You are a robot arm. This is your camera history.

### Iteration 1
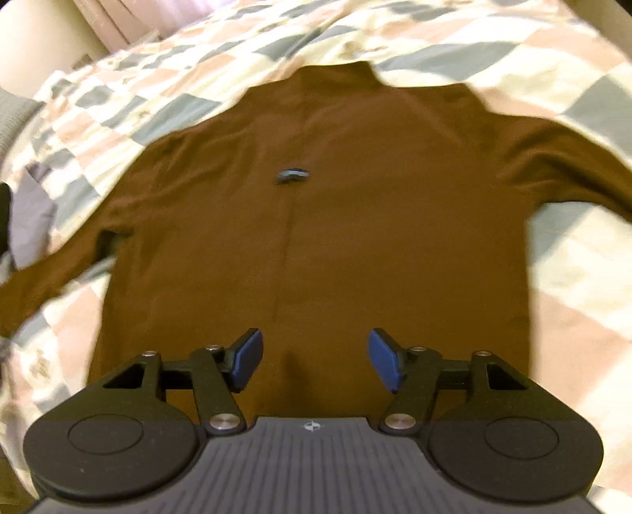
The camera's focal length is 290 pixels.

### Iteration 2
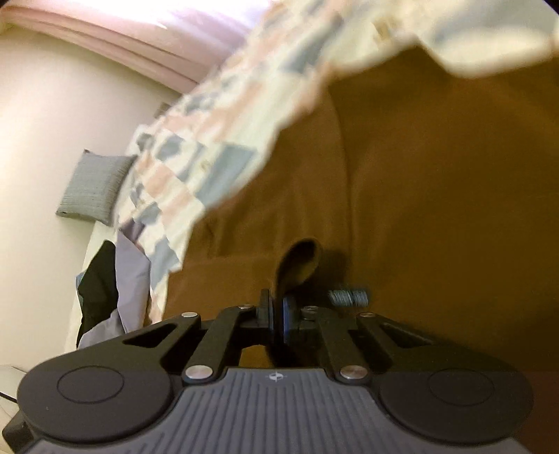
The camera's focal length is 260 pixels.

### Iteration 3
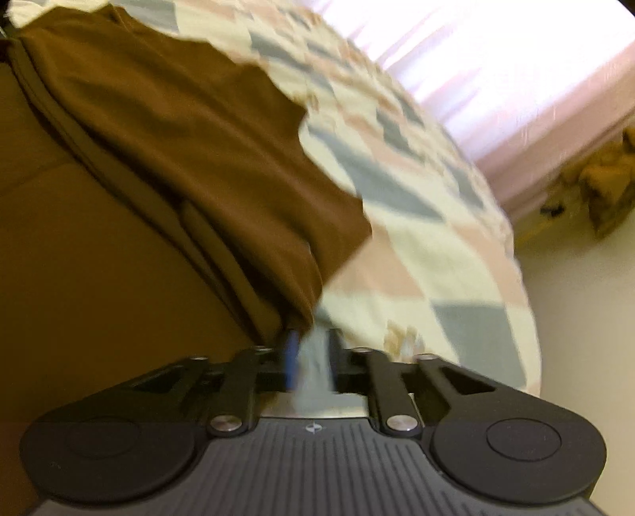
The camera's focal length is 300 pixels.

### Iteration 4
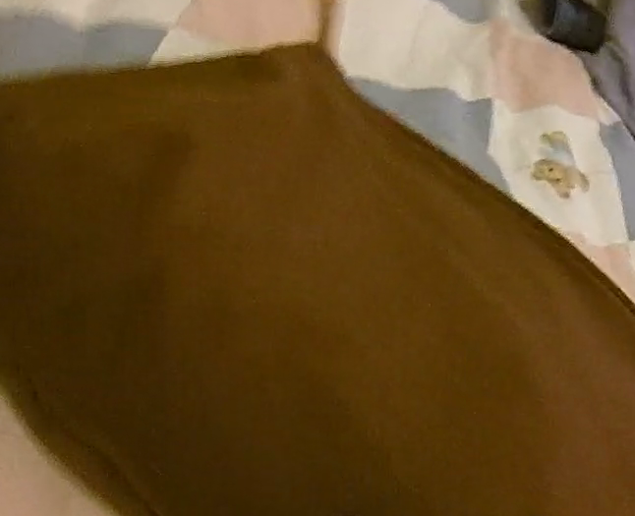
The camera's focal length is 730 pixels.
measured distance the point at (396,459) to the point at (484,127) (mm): 286
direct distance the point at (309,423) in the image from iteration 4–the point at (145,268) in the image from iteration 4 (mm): 52
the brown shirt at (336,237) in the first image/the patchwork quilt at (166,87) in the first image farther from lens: patchwork quilt
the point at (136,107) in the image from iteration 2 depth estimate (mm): 1486
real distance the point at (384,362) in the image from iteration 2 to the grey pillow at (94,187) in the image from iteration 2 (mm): 1474
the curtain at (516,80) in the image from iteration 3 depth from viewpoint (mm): 998
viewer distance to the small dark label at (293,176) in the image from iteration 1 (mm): 273
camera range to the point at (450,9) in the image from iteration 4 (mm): 518
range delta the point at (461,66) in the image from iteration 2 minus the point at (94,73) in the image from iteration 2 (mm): -1130
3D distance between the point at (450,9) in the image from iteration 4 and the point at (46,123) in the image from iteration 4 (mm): 405
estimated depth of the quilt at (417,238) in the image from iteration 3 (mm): 312
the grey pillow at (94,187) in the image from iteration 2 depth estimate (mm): 1104
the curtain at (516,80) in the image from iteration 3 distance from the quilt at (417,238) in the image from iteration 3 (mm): 1465
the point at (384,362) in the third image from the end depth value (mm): 63
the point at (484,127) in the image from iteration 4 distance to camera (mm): 404
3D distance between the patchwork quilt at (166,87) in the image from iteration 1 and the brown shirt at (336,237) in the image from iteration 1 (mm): 595
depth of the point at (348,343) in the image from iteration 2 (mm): 70
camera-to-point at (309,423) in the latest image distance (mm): 160
